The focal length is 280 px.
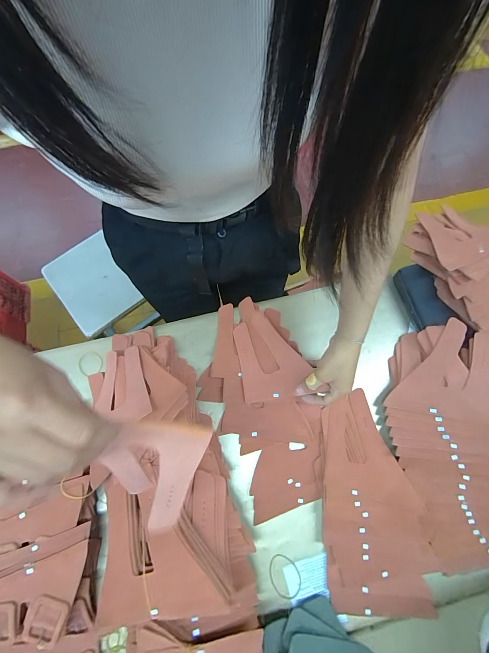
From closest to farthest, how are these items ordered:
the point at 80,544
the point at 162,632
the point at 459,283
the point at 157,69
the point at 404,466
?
1. the point at 157,69
2. the point at 162,632
3. the point at 80,544
4. the point at 404,466
5. the point at 459,283

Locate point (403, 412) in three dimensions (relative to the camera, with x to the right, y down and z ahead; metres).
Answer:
(0.263, 0.142, 0.466)

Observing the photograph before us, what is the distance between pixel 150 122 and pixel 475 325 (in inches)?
22.15

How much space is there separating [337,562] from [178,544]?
0.804ft

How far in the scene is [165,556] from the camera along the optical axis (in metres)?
0.35

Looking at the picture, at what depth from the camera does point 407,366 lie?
0.50 metres

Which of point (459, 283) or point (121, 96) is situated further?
point (459, 283)

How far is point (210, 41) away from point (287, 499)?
54.1cm

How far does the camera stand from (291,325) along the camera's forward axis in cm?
58.4

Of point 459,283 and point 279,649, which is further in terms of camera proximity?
point 459,283

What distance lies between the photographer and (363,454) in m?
0.46

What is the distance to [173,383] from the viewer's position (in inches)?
17.79

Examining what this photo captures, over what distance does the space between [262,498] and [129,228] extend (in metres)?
0.47

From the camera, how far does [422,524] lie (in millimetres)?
423

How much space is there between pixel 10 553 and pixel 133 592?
194mm

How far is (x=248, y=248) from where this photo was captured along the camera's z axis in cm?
45.1

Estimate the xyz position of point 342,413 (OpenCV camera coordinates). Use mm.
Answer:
(172, 152, 492)

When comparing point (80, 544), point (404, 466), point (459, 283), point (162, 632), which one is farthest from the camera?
point (459, 283)

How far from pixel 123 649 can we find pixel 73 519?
0.622 feet

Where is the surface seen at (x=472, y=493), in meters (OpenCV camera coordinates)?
(0.337, 0.247, 0.416)

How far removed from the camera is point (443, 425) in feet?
1.44

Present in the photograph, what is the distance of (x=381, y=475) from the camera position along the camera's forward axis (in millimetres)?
447

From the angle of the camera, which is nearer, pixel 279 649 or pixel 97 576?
pixel 279 649
